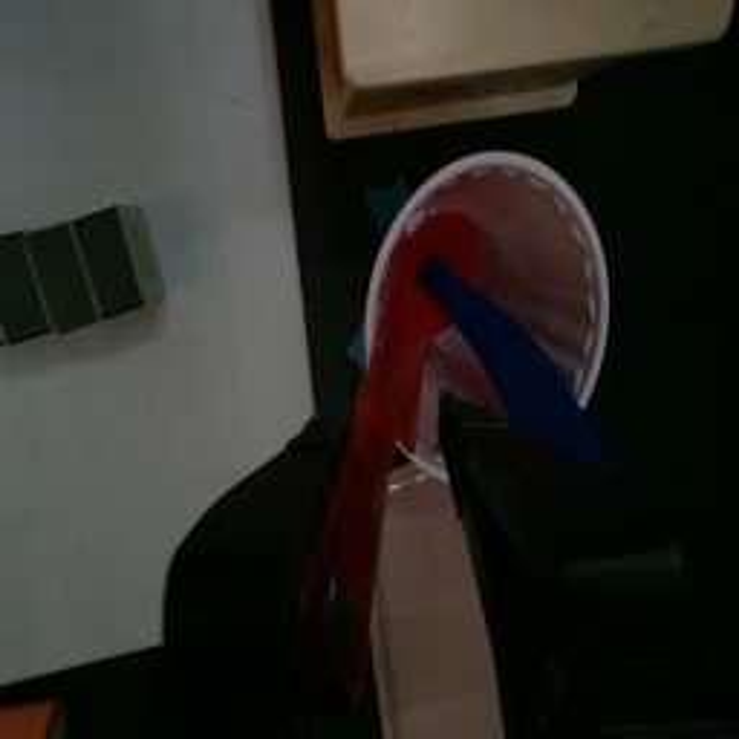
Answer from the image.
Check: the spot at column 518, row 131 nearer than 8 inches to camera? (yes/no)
no
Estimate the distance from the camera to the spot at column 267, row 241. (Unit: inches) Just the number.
11
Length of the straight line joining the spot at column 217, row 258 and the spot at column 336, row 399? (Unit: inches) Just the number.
4
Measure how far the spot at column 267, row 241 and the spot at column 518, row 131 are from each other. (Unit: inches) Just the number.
6
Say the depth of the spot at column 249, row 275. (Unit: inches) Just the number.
11
